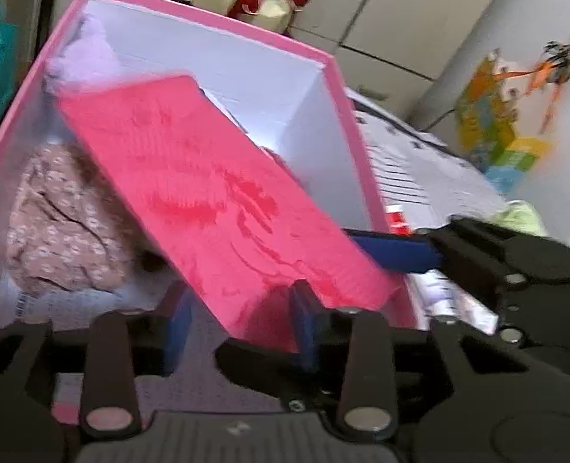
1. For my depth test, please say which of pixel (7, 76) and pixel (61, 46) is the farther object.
Pixel (7, 76)
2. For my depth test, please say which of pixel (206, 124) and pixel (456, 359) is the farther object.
Pixel (206, 124)
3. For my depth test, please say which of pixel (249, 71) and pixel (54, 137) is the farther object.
Pixel (249, 71)
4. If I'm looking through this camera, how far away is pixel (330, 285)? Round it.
~19 centimetres
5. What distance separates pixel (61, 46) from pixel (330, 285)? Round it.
~21 centimetres
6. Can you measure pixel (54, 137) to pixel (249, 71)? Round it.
~17 centimetres
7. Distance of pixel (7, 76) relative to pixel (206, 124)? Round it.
~91 centimetres
